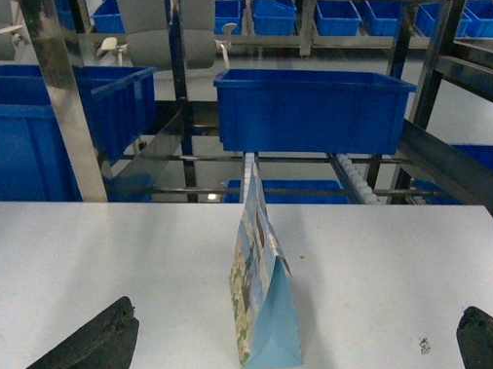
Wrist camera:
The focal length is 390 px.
### How much must you move, and which ways, to put your fingers on the gift bag? Answer in a sentence.
Your fingertips get to the gift bag if you move the hand 9 mm to the left, 149 mm down and 153 mm forward.

